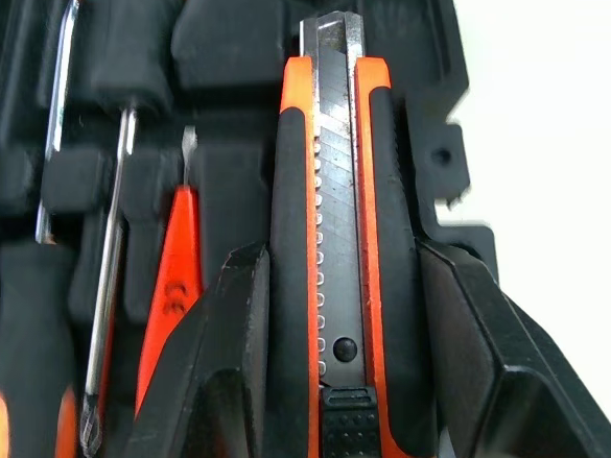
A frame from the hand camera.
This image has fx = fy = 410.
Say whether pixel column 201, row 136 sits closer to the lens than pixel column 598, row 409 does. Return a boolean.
false
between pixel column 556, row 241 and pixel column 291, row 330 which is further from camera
pixel column 556, row 241
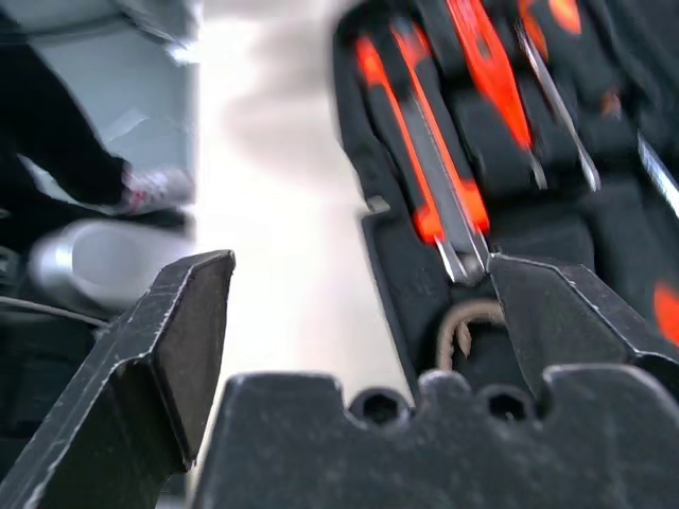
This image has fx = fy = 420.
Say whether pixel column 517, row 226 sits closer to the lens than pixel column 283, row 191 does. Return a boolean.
true
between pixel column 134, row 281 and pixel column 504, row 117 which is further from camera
pixel column 134, row 281
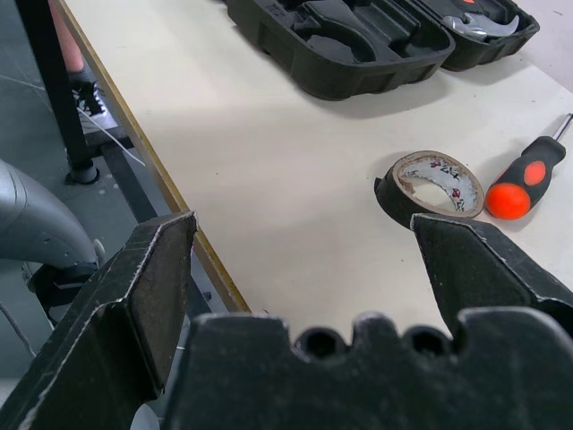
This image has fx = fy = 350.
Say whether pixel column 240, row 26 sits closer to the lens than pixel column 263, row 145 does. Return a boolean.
false
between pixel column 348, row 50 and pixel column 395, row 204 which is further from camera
pixel column 348, row 50
